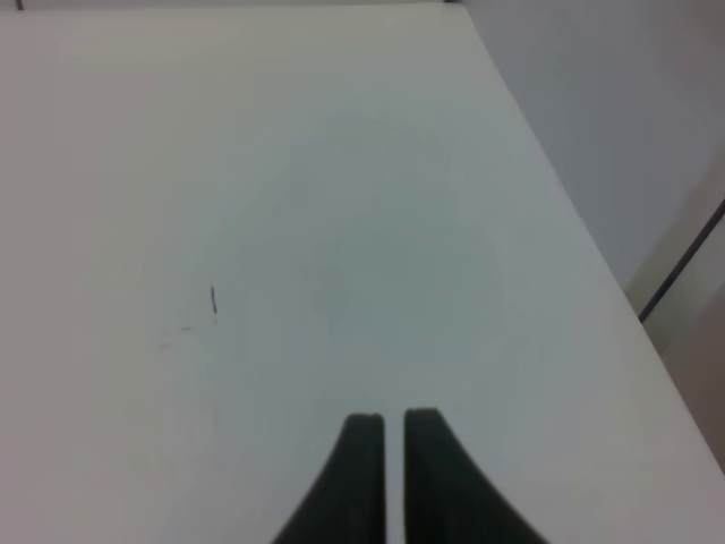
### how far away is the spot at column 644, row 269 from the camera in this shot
That's 544 mm.

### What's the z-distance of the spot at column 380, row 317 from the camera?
Close to 452 mm.

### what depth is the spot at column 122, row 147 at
Somewhere near 531 mm.

